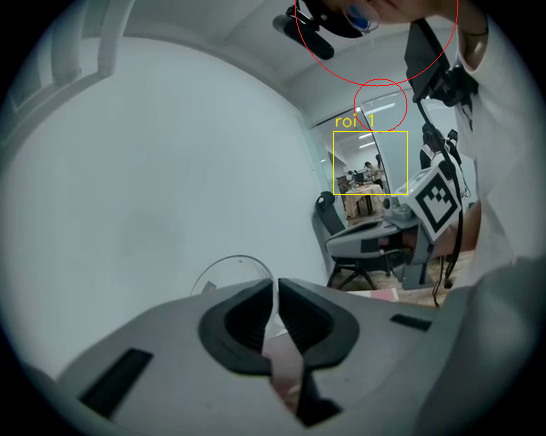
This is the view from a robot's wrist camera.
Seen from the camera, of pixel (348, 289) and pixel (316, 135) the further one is pixel (316, 135).
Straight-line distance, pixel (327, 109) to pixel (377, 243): 2.73 metres.
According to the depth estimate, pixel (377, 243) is 0.14 metres from the camera.
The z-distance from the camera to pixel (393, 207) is 0.15 metres.
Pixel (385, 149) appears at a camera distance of 2.00 metres.
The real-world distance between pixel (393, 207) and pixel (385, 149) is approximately 3.18 metres.
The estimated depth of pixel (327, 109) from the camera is 1.81 metres.
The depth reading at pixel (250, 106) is 0.83 metres.
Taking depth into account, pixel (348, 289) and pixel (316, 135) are 2.45 metres apart.
